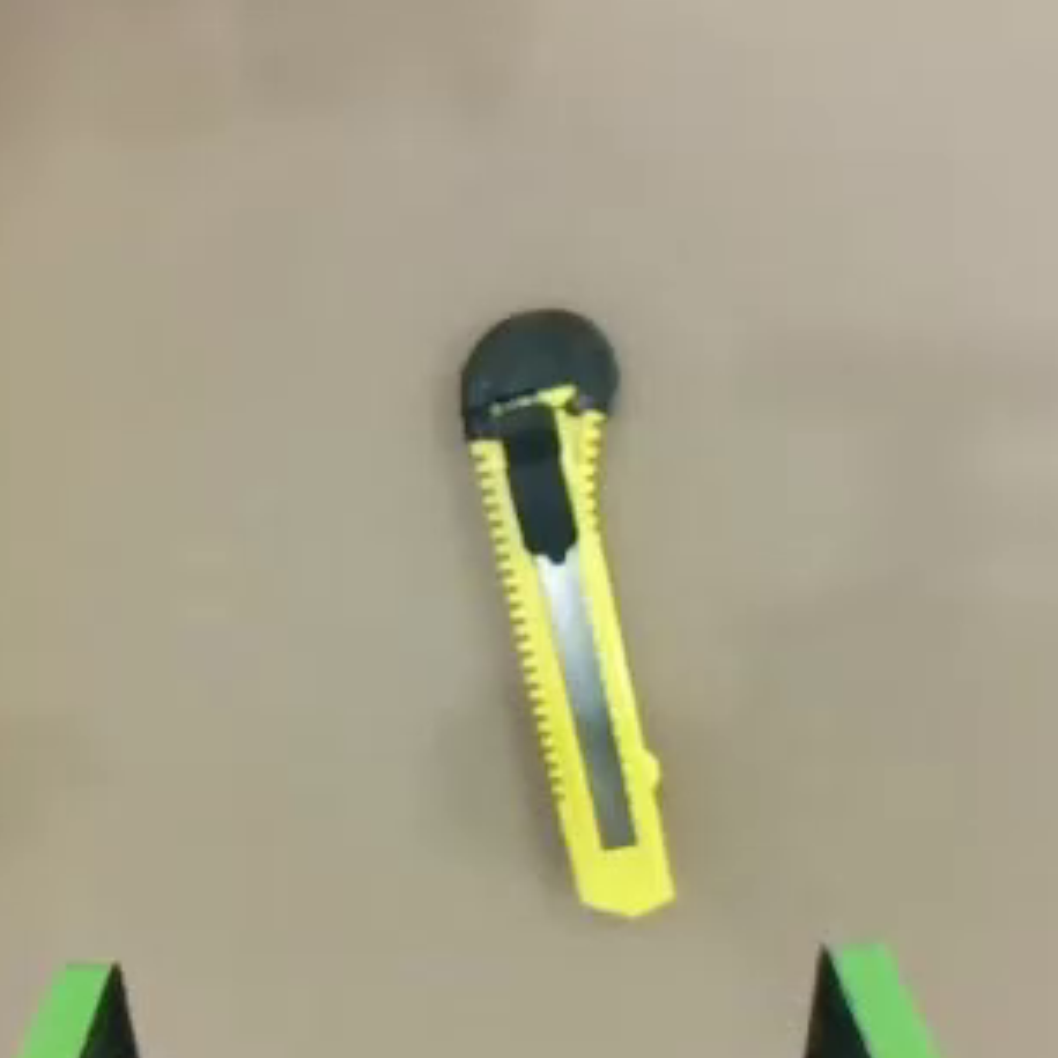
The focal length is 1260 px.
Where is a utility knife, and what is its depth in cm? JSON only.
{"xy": [567, 674], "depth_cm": 30.0}
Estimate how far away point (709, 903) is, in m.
0.31
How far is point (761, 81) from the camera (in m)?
0.29
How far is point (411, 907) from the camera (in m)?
0.32
